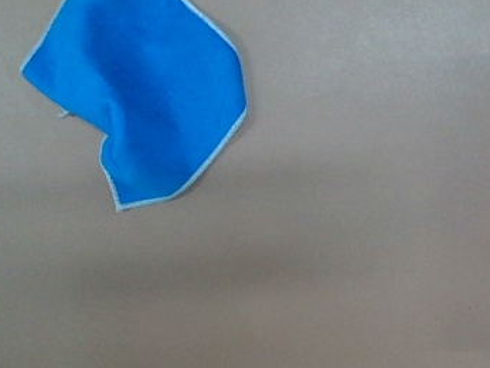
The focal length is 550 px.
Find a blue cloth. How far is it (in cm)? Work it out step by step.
Pixel: (130, 58)
Edge pixels: (56, 15), (211, 159)
Size in the image = sqrt((211 - 56)^2 + (159 - 15)^2) = 212 px
Actual size ≈ 21.5 cm
Distance from the camera = focal length * actual size / size in the image = 550 * 21.5 / 212 = 55.8 cm
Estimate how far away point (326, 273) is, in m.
0.63
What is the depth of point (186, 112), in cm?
58.4
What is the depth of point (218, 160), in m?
0.60
